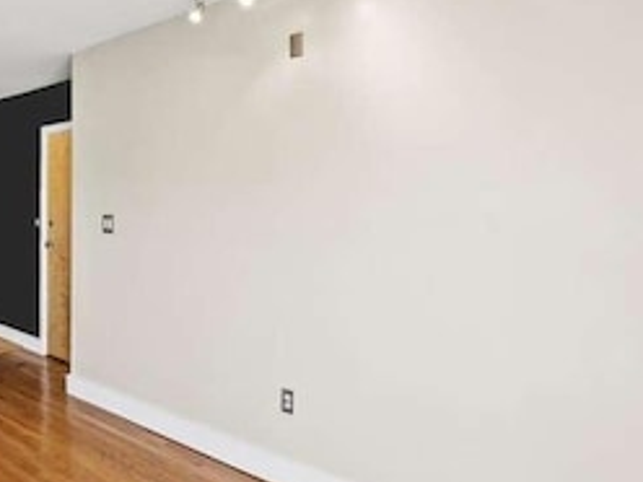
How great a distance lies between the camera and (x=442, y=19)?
2720 mm

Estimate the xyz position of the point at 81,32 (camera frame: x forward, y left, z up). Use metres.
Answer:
(3.61, 1.53, 1.35)

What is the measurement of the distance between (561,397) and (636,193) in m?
0.76

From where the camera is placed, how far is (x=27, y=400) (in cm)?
404

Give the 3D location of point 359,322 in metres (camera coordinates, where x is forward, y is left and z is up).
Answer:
(3.01, -0.11, -0.36)

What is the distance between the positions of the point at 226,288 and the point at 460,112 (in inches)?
59.1

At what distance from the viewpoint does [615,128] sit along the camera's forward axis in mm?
2457

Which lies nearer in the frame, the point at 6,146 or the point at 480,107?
the point at 480,107

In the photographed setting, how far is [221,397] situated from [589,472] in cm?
171

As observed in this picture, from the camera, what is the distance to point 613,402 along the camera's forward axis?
253 cm

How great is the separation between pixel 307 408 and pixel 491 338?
0.96 m

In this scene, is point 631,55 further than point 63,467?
No

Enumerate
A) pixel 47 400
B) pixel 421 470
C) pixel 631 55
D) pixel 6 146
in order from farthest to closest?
pixel 6 146
pixel 47 400
pixel 421 470
pixel 631 55

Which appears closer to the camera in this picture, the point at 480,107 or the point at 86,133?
the point at 480,107

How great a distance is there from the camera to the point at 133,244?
3890mm

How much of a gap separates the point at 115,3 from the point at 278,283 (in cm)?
177

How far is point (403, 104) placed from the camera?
9.27 feet

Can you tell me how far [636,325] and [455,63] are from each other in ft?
3.67

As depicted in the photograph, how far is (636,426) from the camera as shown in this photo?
2.49 metres

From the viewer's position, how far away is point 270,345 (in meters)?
3.29

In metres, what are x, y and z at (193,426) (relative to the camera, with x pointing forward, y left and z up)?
(3.61, 0.78, -1.08)

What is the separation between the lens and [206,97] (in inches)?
136

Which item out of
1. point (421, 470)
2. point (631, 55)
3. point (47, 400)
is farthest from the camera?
point (47, 400)
